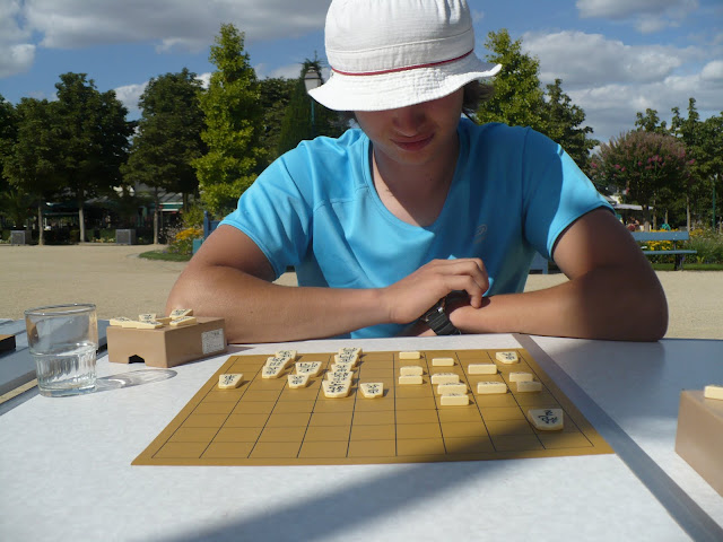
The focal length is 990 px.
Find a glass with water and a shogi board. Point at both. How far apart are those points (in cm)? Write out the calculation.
Glass with water: at (63, 348), depth ~ 93.7 cm
Shogi board: at (367, 420), depth ~ 83.5 cm
Gap across the image ~ 29.3 cm
Depth gap = 93.7 - 83.5 = 10.2 cm
Total distance = sqrt(gap across the image**2 + depth gap**2) = sqrt(29.3**2 + 10.2**2) = 31.0 cm
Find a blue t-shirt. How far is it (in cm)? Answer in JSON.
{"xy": [388, 248], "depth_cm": 128.9}
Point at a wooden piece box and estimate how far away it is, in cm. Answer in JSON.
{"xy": [167, 343], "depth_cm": 100.2}
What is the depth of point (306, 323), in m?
1.116
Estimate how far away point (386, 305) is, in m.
1.114
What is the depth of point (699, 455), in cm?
73.1
